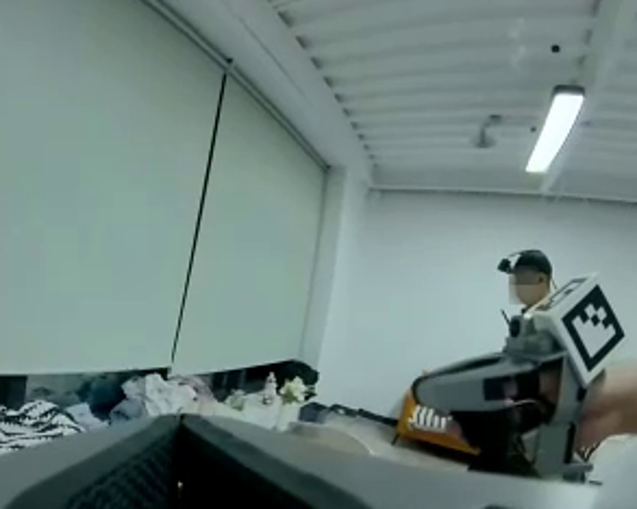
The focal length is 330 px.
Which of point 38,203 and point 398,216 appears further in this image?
point 398,216

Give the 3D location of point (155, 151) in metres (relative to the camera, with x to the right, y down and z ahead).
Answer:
(-0.742, -0.511, 1.391)

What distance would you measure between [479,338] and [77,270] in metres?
3.912

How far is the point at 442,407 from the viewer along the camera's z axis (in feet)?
0.987

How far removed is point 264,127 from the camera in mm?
2321

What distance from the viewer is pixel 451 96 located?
105.43 inches

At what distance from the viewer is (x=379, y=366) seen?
3885mm

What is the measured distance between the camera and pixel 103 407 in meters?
1.367

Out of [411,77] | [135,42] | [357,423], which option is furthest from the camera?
[357,423]

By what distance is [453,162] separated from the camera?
12.621 feet

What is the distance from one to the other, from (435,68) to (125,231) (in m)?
2.390

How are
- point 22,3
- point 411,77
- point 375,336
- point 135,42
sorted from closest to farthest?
point 22,3 < point 135,42 < point 411,77 < point 375,336

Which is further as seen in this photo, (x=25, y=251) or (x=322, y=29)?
(x=322, y=29)

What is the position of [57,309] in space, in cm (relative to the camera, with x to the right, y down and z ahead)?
(-96.7, 22.2, 96.5)

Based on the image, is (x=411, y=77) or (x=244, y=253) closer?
(x=244, y=253)

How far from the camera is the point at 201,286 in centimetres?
179.4

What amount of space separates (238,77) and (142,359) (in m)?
1.821

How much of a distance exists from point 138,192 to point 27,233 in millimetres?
561

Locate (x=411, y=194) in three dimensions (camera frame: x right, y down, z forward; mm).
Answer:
(1147, -711, 4217)

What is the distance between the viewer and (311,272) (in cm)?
335.5

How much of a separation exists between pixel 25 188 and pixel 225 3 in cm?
139.3

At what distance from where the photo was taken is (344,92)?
274.6 centimetres

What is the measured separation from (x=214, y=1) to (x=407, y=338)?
11.960 feet
